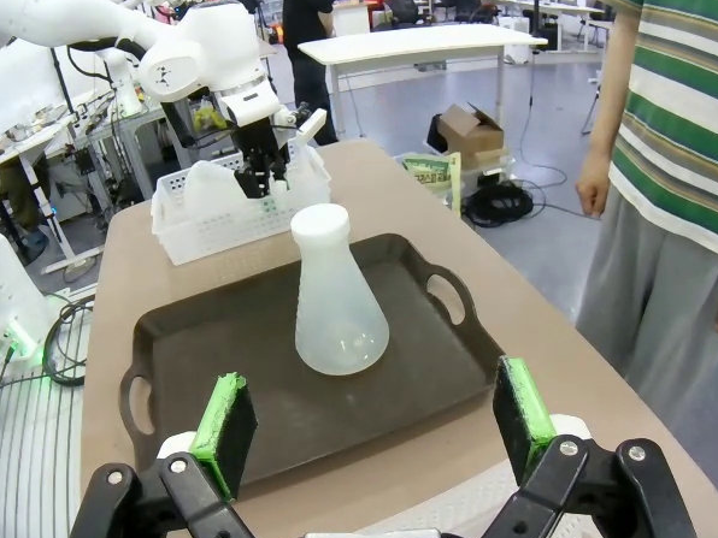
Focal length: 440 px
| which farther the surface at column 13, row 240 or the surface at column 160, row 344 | the surface at column 13, row 240 |
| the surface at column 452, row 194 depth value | 200 centimeters |
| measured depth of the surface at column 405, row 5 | 542 centimeters |
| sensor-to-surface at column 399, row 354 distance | 47 centimeters |
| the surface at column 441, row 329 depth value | 49 centimeters |
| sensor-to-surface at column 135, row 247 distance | 72 centimeters |
